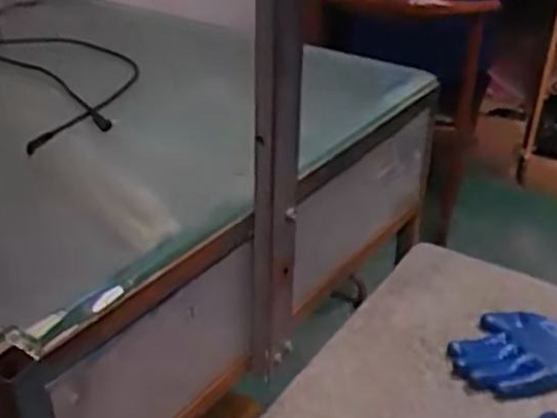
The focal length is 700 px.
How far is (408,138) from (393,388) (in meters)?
0.29

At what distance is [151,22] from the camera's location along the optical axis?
1043mm

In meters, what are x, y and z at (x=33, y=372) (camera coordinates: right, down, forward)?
(-0.155, 0.103, 0.438)

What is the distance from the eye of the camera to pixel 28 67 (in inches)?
33.03

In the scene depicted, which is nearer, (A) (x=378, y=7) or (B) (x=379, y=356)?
(B) (x=379, y=356)

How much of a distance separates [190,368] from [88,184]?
11.37 inches

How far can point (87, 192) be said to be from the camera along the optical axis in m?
0.80

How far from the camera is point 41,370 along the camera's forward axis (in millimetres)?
445

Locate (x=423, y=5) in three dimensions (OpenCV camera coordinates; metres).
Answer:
(0.282, -0.395, 1.376)

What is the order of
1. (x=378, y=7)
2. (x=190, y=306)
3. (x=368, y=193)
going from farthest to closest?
(x=378, y=7) > (x=368, y=193) > (x=190, y=306)

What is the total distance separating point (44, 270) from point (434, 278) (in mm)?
476

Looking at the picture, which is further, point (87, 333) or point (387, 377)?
point (387, 377)

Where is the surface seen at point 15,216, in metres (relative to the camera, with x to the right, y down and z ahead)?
(-0.272, 0.008, 0.722)

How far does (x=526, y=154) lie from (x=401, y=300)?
1.24m

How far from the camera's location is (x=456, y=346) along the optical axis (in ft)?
2.55

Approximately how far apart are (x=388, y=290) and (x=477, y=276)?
0.12m

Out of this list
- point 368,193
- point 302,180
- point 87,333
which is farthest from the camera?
point 368,193

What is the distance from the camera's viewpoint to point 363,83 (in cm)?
83.8

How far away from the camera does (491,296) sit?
2.787ft

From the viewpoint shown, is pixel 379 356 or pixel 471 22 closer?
pixel 379 356

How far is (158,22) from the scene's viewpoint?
1039 millimetres

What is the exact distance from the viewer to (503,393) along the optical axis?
72.8 cm

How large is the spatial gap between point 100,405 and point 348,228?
370 millimetres
